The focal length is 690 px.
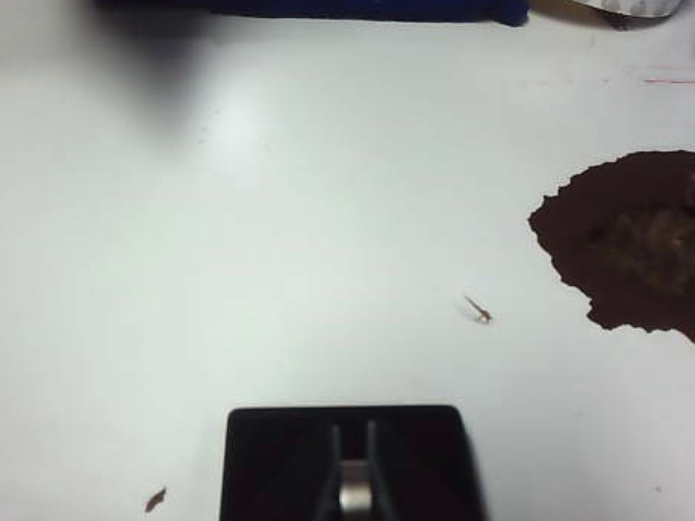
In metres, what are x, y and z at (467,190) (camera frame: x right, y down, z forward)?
(0.041, -0.024, 0.236)

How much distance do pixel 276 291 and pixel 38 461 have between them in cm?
7.3

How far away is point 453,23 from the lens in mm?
320

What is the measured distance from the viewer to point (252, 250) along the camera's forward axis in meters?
0.205

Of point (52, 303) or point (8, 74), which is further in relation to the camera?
point (8, 74)

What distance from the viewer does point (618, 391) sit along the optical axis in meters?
0.183

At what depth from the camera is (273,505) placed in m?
0.075

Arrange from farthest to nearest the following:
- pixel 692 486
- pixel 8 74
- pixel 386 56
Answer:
pixel 386 56, pixel 8 74, pixel 692 486

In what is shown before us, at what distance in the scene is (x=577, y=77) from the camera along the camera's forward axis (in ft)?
0.973

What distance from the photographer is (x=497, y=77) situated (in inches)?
11.38

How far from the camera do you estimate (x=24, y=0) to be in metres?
0.301

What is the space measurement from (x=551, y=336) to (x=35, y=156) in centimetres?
17.2

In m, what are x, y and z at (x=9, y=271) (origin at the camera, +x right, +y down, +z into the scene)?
(-0.093, 0.003, 0.190)

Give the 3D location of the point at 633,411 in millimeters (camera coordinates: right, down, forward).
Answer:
(74, 39, 179)

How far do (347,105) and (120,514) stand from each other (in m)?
0.170

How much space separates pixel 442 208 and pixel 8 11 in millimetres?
207

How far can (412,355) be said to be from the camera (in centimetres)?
18.4

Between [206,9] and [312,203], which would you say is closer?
[312,203]

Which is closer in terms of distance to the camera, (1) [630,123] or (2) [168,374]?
(2) [168,374]

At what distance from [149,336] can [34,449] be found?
3.8cm

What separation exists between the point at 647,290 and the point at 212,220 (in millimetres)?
134

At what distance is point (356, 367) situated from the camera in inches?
7.08

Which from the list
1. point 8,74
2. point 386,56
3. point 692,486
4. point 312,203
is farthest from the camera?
point 386,56
